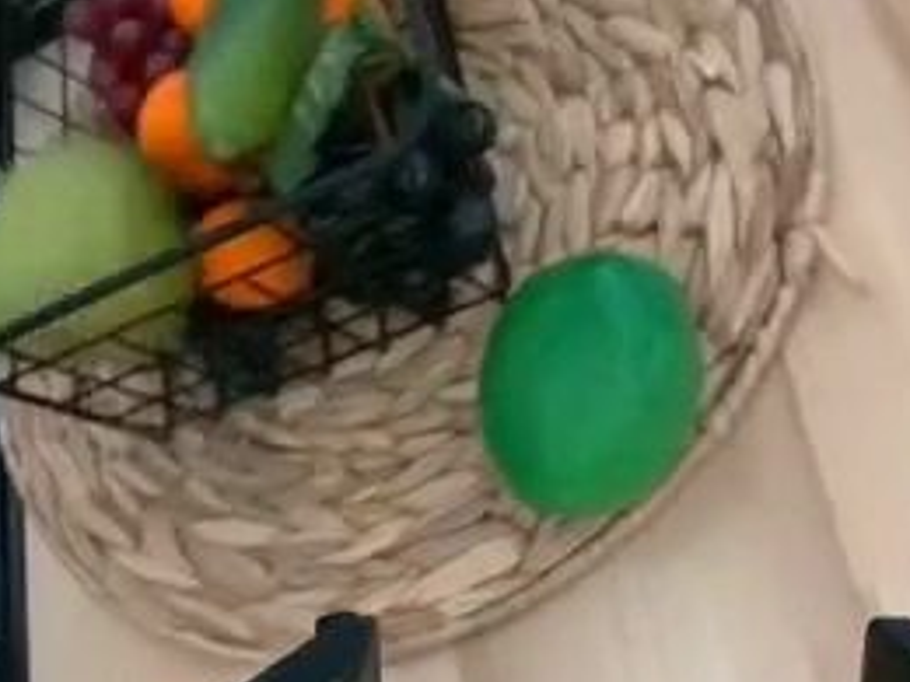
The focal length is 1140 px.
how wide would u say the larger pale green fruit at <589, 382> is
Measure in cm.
7 cm
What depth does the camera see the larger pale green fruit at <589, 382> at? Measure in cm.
33 cm
